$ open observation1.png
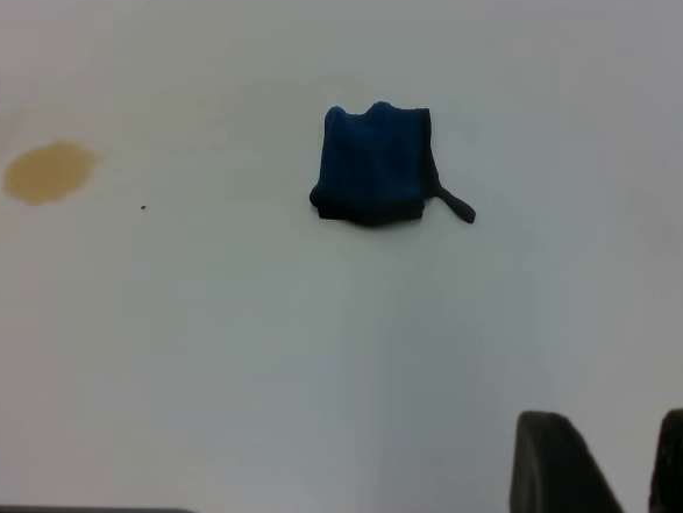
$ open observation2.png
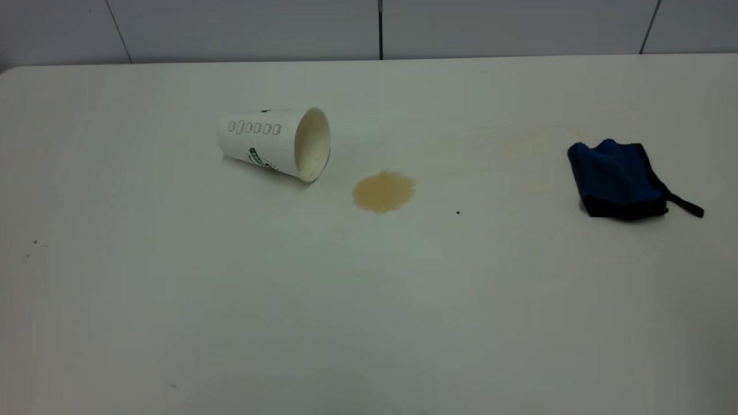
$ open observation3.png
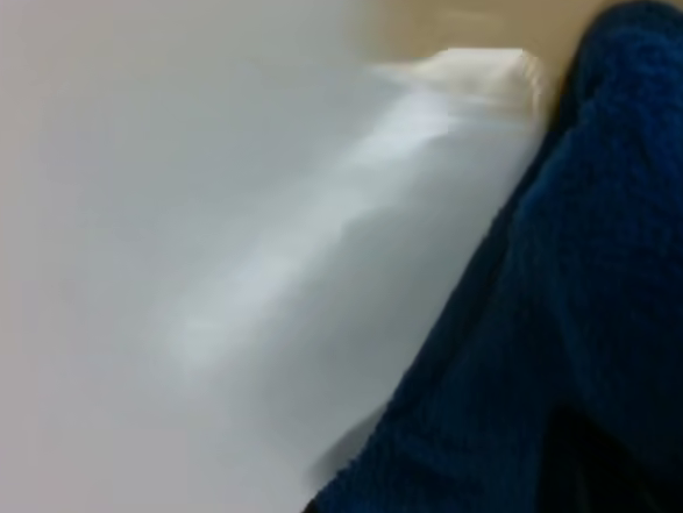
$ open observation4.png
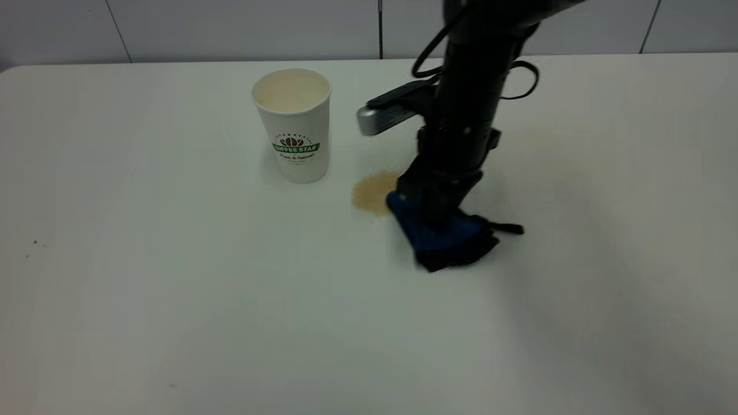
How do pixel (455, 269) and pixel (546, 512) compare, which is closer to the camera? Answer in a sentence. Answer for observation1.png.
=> Pixel (546, 512) is the nearer one.
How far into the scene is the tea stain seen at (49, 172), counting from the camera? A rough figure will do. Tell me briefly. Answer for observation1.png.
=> Close to 24 inches.
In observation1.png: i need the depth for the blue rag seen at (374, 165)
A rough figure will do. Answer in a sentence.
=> That's 23 inches.
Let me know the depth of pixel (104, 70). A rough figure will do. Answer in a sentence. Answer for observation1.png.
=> It's about 27 inches away.
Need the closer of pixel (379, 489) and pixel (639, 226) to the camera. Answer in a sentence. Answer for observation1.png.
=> Pixel (379, 489) sits closer.
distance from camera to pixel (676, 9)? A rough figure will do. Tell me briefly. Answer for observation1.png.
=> Depth: 28 inches.
